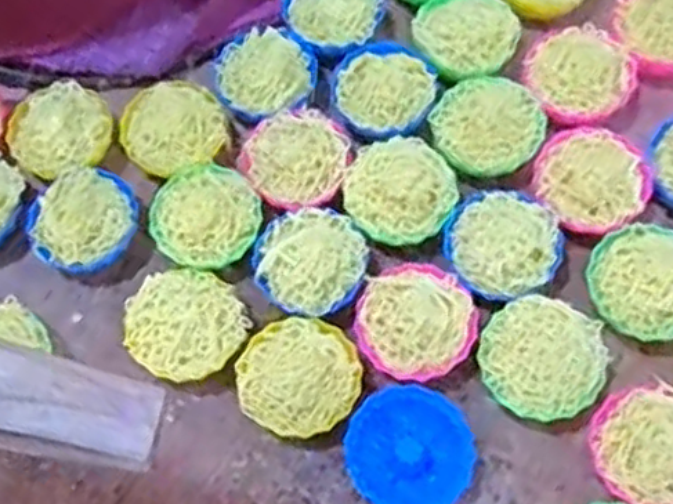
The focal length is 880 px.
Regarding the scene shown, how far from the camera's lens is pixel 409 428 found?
17.65 inches

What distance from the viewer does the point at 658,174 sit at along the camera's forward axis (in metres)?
0.489

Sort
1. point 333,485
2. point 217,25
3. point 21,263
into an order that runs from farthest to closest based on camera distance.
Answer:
1. point 217,25
2. point 21,263
3. point 333,485

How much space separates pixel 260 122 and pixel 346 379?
16.2 centimetres

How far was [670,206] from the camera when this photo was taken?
0.486 m

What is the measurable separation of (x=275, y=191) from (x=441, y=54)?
0.422 ft

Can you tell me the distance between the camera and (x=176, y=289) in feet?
1.512

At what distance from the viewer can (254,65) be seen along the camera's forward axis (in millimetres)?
520

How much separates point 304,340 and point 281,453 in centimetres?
6.1

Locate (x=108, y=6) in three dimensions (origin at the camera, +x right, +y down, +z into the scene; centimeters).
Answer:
(-14.8, -15.9, 56.0)

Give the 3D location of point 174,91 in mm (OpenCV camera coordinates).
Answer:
(-95, -94, 510)

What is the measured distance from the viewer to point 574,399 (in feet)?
1.453

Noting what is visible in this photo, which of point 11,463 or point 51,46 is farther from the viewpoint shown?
point 51,46

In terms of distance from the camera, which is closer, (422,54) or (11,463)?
(11,463)

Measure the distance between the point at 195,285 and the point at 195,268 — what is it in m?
0.012

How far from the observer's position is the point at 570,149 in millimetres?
494

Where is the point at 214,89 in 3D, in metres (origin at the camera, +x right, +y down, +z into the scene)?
(-0.073, -0.097, 0.520)

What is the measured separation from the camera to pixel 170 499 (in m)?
0.448

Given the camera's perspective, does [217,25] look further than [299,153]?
Yes

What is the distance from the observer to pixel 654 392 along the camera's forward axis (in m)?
0.440

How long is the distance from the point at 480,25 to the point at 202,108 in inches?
6.67

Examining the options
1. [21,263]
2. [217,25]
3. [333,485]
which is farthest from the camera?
[217,25]

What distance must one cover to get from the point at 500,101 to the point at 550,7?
3.42 inches
